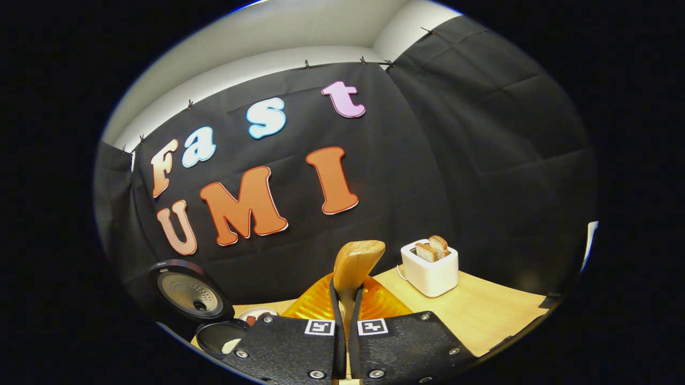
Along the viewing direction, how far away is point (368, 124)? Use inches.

The depth is 29.4 in.

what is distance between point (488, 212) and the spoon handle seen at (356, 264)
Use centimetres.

Roughly 80.0 cm in a straight line.

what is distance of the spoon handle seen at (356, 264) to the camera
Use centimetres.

Looks like 10.2 cm.

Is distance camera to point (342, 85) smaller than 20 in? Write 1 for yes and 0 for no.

0

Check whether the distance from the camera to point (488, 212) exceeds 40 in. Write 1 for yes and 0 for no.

0

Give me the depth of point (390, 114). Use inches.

Point (390, 114) sits about 30.3 in away.

